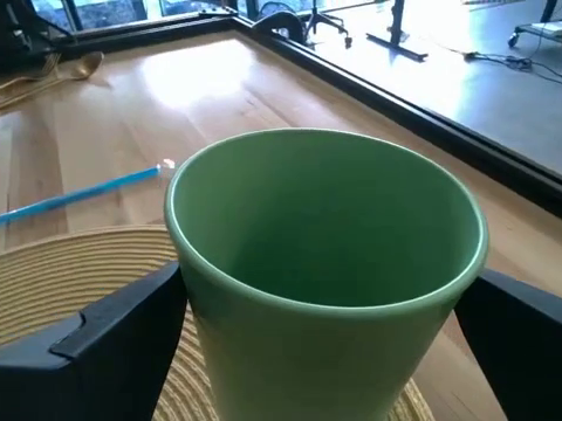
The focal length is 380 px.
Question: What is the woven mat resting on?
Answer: The woven mat is on the wooden table.

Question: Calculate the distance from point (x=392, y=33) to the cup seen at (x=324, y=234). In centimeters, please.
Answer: 363.4

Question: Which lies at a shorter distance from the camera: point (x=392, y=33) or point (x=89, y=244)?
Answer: point (x=89, y=244)

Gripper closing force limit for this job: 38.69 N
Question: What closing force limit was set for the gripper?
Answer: 38.69 N

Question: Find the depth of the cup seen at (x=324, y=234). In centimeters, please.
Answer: 13.7

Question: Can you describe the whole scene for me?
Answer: A green cup sits between two dark gripper fingers above a wooden table with a woven mat on it. A thin blue item and some gold-coloured utensils lie further back on the table. Beyond the table's black edge there is a shiny grey floor with equipment legs and cables, and bright windows are at the top.

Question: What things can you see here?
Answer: Green cup, woven mat, blue stick-like item, gold-coloured utensils, wooden table, gripper fingers

